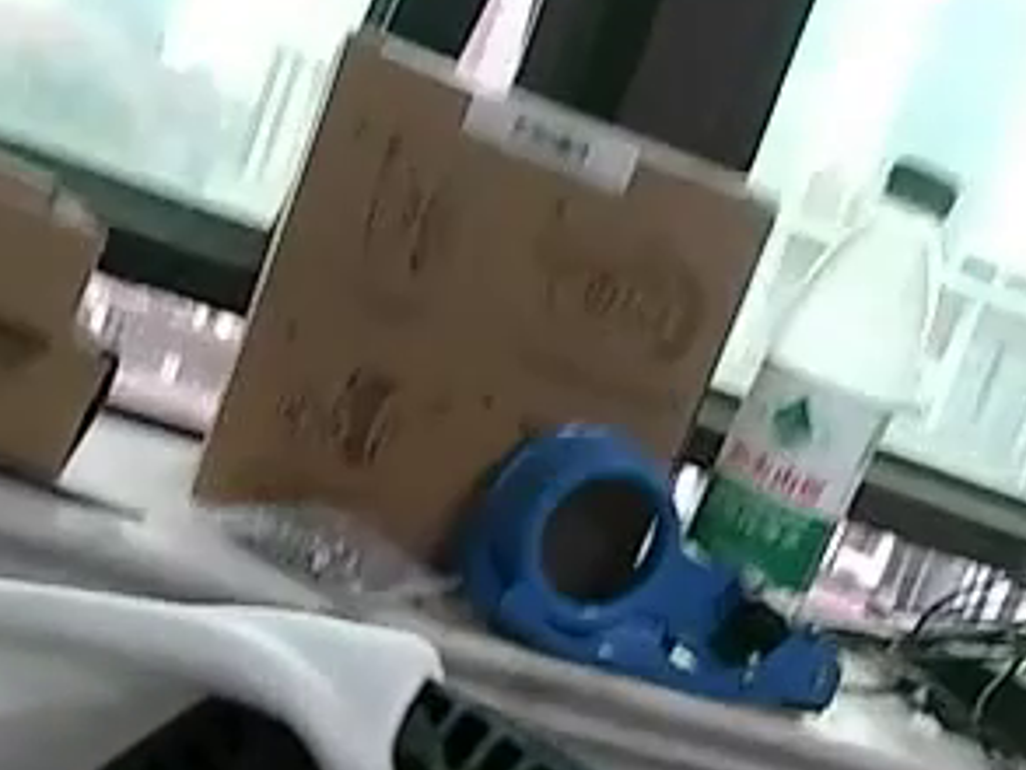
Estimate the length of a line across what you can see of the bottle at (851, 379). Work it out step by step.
True size ≈ 5.7 cm
Edge pixels: (774, 338), (904, 407)
Size in the image = √((904 − 774)² + (407 − 338)²) = 147 px
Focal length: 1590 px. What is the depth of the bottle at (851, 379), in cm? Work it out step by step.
Distance = focal length × true size ÷ size in the image = 1590 × 5.7 ÷ 147 = 61.7 cm
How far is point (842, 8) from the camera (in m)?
0.772
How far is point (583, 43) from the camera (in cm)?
66.6
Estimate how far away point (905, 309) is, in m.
0.622
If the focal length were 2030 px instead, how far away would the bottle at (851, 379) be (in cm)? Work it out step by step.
Distance = focal length × true size ÷ size in the image = 2030 × 5.7 ÷ 147 = 78.7 cm
